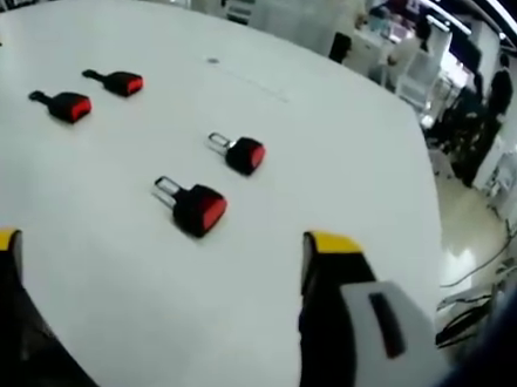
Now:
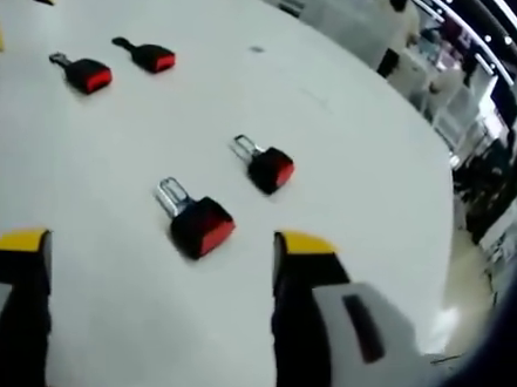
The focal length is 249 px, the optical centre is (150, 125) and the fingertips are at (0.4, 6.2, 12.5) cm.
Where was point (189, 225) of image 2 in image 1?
[189, 211]
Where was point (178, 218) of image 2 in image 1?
[177, 207]
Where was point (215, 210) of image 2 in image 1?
[207, 193]
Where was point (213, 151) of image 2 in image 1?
[192, 149]
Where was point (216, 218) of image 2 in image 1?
[209, 200]
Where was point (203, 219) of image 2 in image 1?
[199, 203]
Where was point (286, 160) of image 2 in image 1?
[257, 145]
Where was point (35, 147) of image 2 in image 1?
[36, 173]
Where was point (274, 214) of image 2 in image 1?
[257, 189]
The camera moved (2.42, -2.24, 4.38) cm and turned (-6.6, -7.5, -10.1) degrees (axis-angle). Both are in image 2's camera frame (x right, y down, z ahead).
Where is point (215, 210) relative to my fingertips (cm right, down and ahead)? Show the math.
In image 1: (207, 193)
Lens distortion: too large to triangulate
Depth ≈ 21.3 cm
Right of the camera ≈ 5.9 cm
Down from the camera ≈ 7.8 cm
Offset = (right, down, depth) - fingertips = (5.9, 7.8, 21.3) - (0.4, 6.2, 12.5) = (5.5, 1.6, 8.8) cm
Between the fingers? no
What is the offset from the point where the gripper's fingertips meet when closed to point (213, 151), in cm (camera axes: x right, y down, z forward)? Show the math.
In image 1: (192, 149)
Lens distortion: too large to triangulate
Depth ≈ 30.5 cm
Right of the camera ≈ 8.0 cm
Down from the camera ≈ 3.3 cm
Offset = (right, down, depth) - fingertips = (8.0, 3.3, 30.5) - (0.4, 6.2, 12.5) = (7.6, -2.9, 18.0) cm
Between the fingers? no
